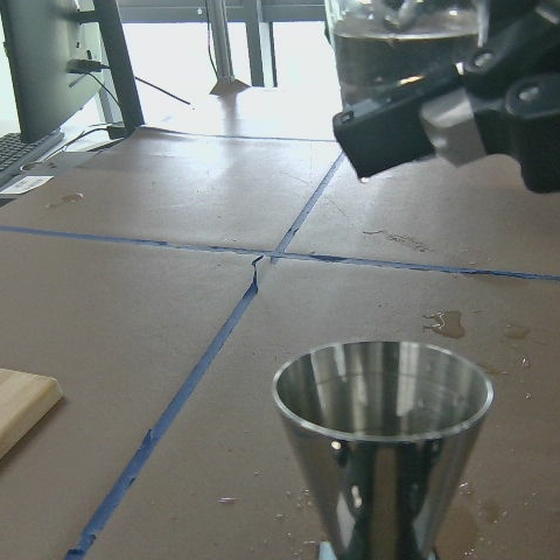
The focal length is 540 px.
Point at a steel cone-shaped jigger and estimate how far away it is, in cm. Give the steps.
Position in the image: (358, 448)
Opposite edges: (294, 450), (469, 450)
Span in pixels = 469 - 294 = 175 px
Real span ~ 5.6 cm
Depth = focal length * real span / span in pixels = 540 * 5.6 / 175 = 17.3 cm
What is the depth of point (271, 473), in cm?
33.9
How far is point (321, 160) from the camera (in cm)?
83.9
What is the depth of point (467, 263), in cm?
55.6
